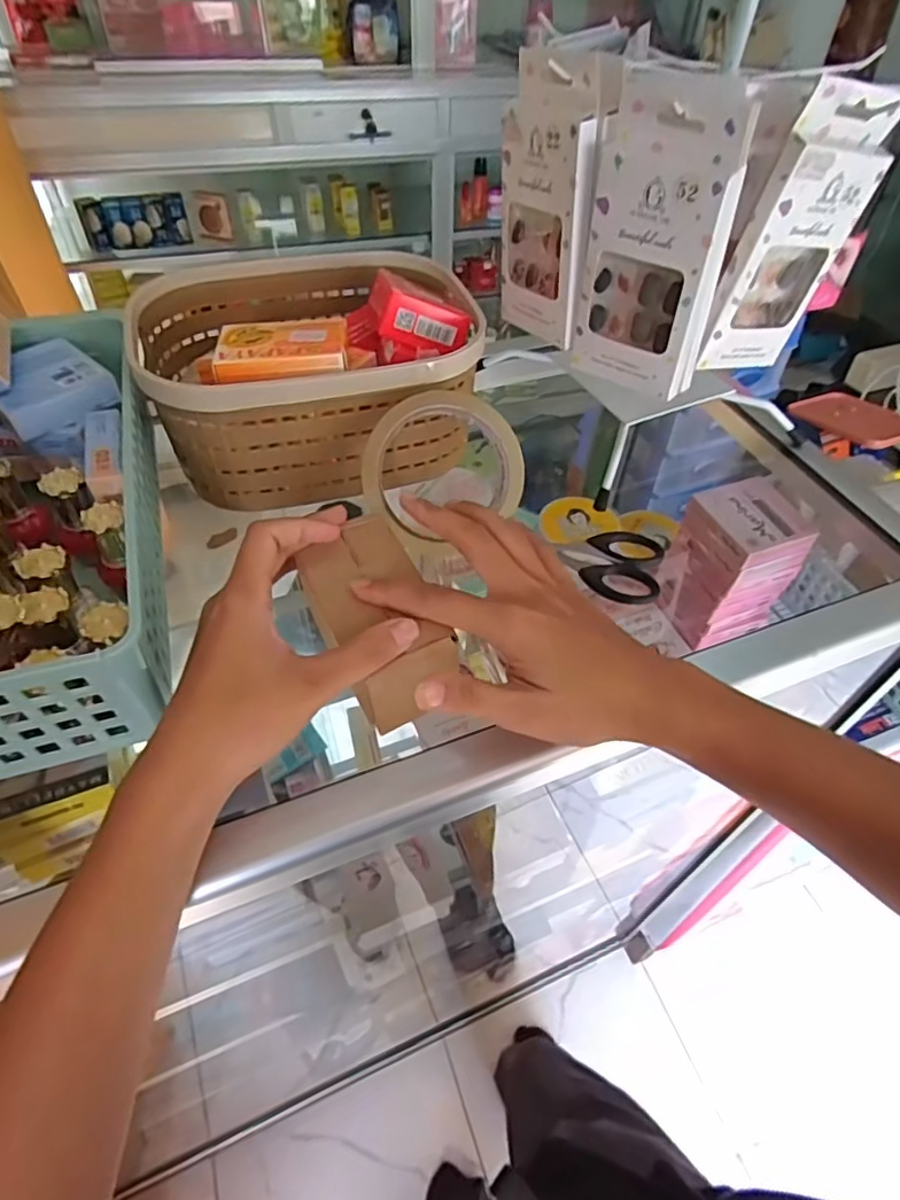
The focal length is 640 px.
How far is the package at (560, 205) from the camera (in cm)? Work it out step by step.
Endpoints: (589, 28), (527, 333)
True size ≈ 18.0 cm
Size in pixels = √((589 - 527)² + (333 - 28)²) = 311 px
Distance from the camera = focal length · true size / size in pixels = 640 · 18.0 / 311 = 37.0 cm
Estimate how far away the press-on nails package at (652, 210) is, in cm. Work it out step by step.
Endpoints: (696, 66), (633, 390)
True size ≈ 17.8 cm
Size in pixels = √((696 - 633)² + (390 - 66)²) = 330 px
Distance from the camera = focal length · true size / size in pixels = 640 · 17.8 / 330 = 34.5 cm
